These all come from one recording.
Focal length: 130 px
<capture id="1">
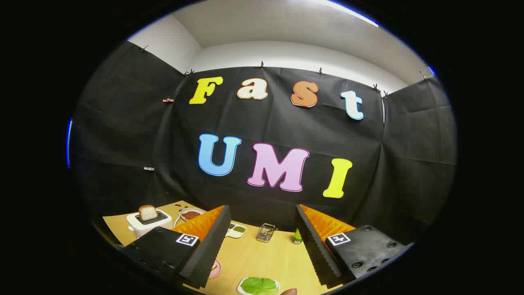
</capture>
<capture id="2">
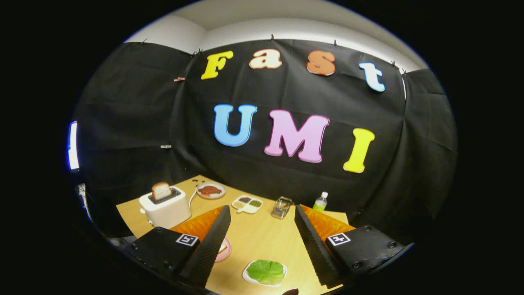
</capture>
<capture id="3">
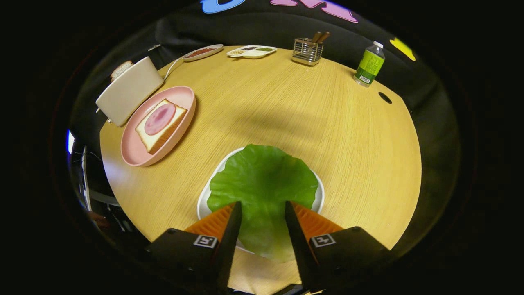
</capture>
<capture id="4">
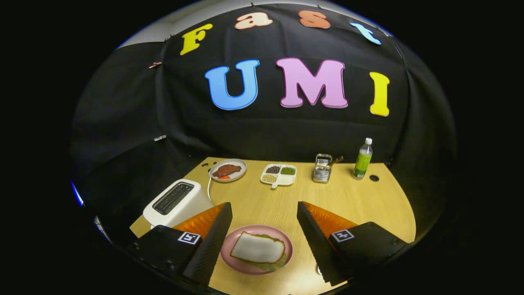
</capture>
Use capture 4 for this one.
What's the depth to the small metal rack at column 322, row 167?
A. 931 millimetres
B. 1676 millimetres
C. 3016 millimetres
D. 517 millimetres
D. 517 millimetres
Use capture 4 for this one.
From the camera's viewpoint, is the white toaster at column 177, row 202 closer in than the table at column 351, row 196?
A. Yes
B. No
A. Yes
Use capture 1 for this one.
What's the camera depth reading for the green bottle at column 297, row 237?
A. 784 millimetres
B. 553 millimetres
B. 553 millimetres
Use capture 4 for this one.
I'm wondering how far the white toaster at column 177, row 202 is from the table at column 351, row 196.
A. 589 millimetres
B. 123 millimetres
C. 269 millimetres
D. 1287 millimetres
A. 589 millimetres
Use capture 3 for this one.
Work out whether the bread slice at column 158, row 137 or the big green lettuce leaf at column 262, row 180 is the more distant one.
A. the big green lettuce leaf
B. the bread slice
B. the bread slice
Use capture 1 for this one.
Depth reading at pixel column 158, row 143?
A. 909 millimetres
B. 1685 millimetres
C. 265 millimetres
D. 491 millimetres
A. 909 millimetres
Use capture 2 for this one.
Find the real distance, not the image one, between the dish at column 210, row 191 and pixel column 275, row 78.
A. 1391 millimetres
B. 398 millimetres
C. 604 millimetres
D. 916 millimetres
D. 916 millimetres
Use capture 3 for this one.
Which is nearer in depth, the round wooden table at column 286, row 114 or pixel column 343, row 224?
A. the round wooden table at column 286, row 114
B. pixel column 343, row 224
B. pixel column 343, row 224
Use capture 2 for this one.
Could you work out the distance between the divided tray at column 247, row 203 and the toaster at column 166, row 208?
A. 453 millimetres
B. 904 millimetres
A. 453 millimetres
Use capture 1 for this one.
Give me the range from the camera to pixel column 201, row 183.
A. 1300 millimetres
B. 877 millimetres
B. 877 millimetres
